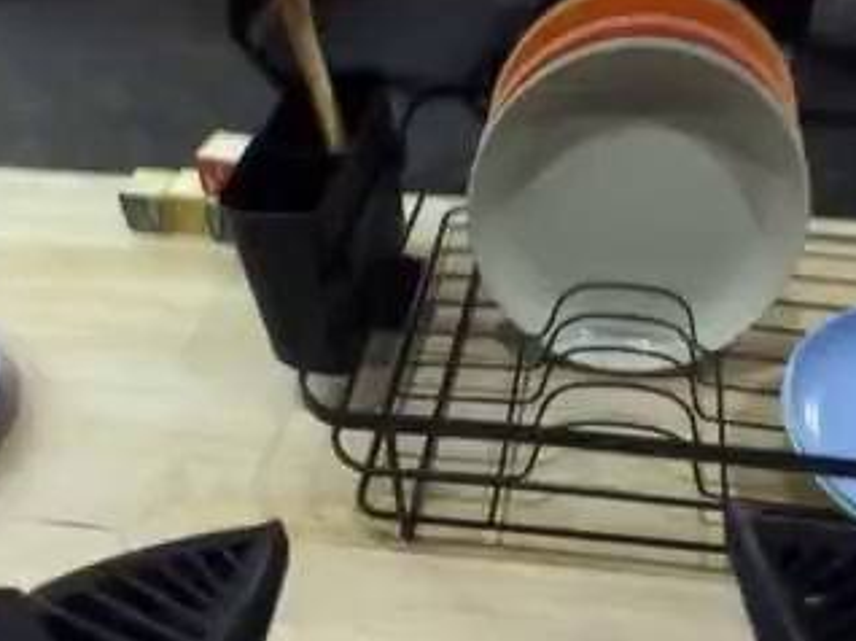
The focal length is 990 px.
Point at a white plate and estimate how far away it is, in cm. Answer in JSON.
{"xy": [639, 184], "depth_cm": 52.2}
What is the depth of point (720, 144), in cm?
50.5
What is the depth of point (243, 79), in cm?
281.2
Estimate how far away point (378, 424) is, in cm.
39.7
